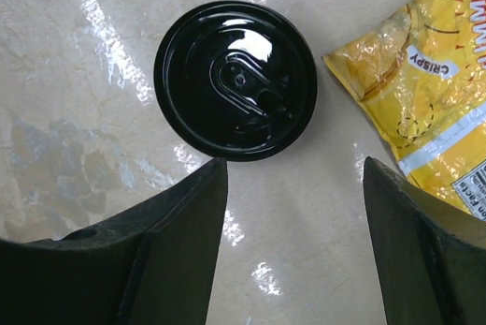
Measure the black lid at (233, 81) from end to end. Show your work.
True size ≈ 8.9 cm
Opposite edges: (154, 81), (316, 81)
Apparent size = 316 − 154 = 162 px
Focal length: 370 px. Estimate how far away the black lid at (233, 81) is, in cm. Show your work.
Depth = focal length × true size / apparent size = 370 × 8.9 / 162 = 20.3 cm
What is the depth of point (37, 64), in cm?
23.9
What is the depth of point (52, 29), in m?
0.237
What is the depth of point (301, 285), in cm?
24.7
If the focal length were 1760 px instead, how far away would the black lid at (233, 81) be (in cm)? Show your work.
Depth = focal length × true size / apparent size = 1760 × 8.9 / 162 = 96.7 cm
